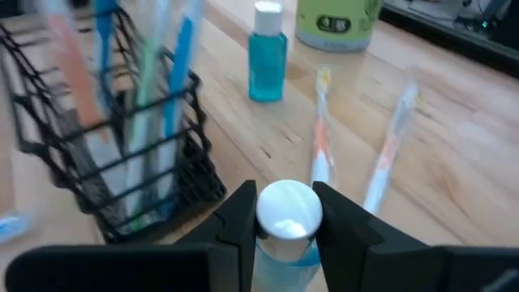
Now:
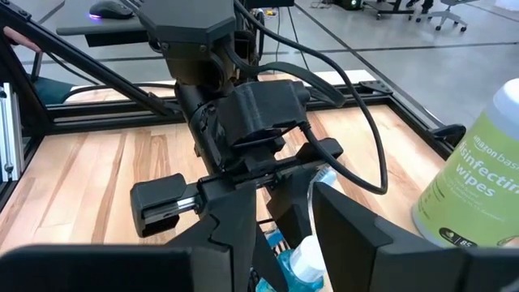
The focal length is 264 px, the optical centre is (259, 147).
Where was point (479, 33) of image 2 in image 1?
out of view
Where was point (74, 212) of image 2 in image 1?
out of view
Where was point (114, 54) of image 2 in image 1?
out of view
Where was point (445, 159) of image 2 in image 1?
out of view
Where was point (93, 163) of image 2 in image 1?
out of view
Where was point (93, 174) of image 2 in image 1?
out of view
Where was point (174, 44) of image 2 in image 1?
moved
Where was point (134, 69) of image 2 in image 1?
out of view
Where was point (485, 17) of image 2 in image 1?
out of view
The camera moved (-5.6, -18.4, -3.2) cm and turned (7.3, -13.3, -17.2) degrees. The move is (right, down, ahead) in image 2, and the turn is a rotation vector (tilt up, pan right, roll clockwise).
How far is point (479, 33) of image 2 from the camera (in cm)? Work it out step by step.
Match in image 1: out of view, so can't triangulate
Estimated depth: about 393.0 cm
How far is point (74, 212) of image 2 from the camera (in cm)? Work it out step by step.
Match in image 1: out of view, so can't triangulate
Estimated depth: about 36.7 cm
